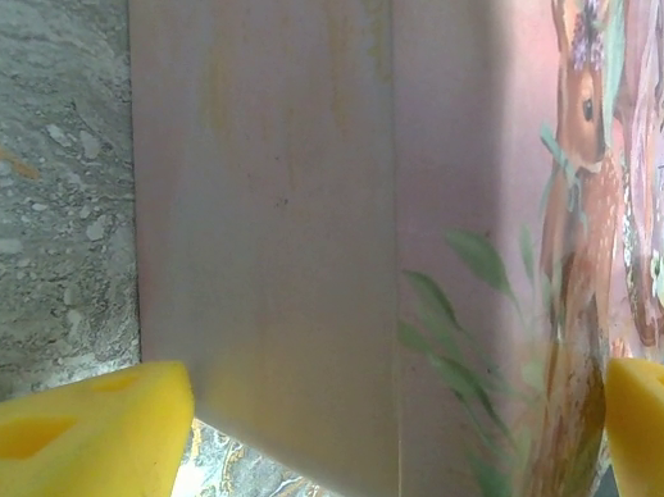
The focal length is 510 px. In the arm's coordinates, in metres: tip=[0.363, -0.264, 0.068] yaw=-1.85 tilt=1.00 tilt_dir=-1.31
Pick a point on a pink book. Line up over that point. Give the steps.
Pink book: pixel (422, 110)
Spot straight below the gripper: (391, 389)
Error right in the image: about -0.021 m (measured parallel to the ground, though from here the point appears right of the landing spot)
Error up in the image: about 0.046 m
Image right, in the arm's axes = (cos(yaw), sin(yaw)) = (cos(-1.85), sin(-1.85)) = (-0.276, -0.961)
Image up, in the arm's axes = (-sin(yaw), cos(yaw)) = (0.961, -0.276)
Move = error right * image right + error up * image up = -0.021 * (-0.276, -0.961) + 0.046 * (0.961, -0.276) = (0.050, 0.007) m
New position = tip + move = (0.363, -0.264) + (0.050, 0.007) = (0.413, -0.257) m
Length of the move = sqrt(0.050^2 + 0.007^2) = 0.050 m
Lined up before moving (within 0.02 m)? 0.050 >= 0.02, so no
